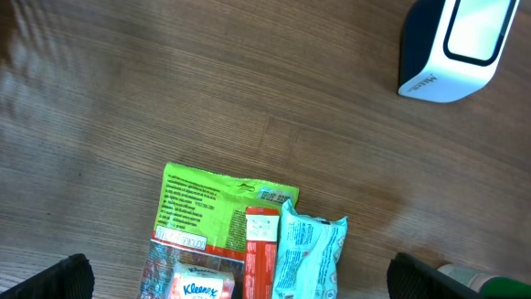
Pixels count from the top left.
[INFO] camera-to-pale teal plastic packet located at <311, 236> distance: 11 in
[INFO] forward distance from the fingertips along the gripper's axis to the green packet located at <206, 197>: 7 in
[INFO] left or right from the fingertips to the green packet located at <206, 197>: left
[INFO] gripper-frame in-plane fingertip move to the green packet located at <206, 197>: left: 1 in / down: 3 in
